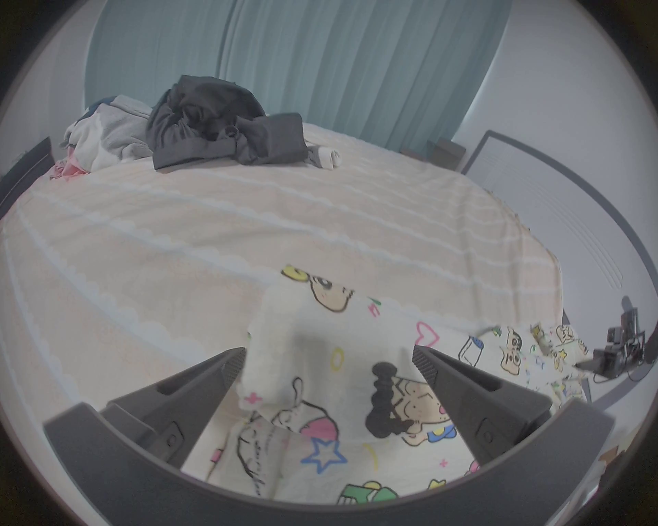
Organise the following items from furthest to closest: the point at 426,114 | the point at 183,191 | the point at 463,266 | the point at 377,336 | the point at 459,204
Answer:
1. the point at 426,114
2. the point at 459,204
3. the point at 463,266
4. the point at 183,191
5. the point at 377,336

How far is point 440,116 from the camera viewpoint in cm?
99.5

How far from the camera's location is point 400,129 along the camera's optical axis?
111.2 cm

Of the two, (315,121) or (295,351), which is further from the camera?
(315,121)

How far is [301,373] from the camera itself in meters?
0.075

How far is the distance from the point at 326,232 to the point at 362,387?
0.538ft

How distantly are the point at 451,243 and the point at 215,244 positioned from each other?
36.8 cm

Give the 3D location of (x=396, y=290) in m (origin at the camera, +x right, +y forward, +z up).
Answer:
(0.070, 0.177, -0.029)

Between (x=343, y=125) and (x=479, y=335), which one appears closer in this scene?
(x=479, y=335)

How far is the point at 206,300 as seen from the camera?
11.6 cm

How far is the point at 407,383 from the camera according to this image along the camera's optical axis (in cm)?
8.9

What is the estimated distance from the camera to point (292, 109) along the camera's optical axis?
0.958 metres

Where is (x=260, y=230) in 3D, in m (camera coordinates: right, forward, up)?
(-0.072, 0.178, 0.034)

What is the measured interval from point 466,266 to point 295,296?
0.304m

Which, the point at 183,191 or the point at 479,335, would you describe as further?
the point at 183,191

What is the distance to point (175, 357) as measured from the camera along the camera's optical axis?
8.4 centimetres

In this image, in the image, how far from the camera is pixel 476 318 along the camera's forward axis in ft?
0.604

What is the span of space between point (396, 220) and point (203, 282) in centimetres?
28.2

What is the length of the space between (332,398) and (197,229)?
18.5 centimetres

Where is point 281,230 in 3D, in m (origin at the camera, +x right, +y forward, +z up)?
(-0.051, 0.187, 0.035)

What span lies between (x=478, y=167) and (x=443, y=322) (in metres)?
1.263

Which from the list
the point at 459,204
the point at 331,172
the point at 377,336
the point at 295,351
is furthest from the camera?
the point at 459,204

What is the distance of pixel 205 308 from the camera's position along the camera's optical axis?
0.112 metres
